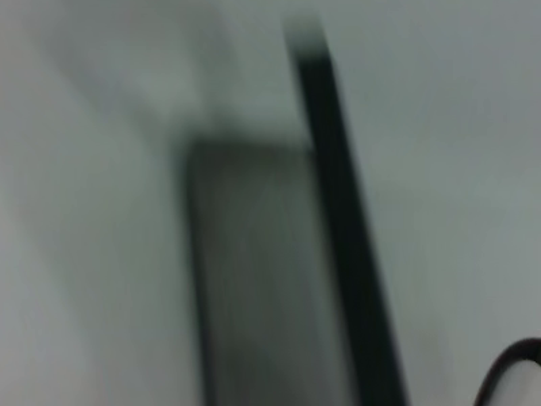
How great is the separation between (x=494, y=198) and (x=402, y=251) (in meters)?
0.067

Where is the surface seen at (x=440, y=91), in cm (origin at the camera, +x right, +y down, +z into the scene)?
(9.3, -6.1, 44.8)

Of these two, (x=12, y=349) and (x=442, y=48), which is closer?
(x=12, y=349)

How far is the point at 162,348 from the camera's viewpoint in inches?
13.49

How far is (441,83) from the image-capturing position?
0.452 meters

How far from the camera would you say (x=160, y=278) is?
358mm

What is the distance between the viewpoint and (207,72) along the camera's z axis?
41.3cm

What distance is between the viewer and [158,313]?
0.350 m

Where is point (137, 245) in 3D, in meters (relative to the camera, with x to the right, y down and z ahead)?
(-0.059, 0.019, 0.363)

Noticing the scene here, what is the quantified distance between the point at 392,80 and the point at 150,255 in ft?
0.551

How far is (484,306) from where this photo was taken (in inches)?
15.28

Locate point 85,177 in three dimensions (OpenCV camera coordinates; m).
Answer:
(-0.083, -0.011, 0.371)

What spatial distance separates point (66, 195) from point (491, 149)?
0.733ft

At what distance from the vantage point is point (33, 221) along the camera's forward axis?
13.99 inches

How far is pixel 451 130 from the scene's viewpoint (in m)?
0.436

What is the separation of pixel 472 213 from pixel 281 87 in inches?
4.57

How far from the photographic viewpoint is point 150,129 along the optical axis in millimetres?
390

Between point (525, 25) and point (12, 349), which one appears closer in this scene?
point (12, 349)

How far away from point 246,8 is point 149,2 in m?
0.052

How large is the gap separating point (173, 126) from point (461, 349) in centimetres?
17.1
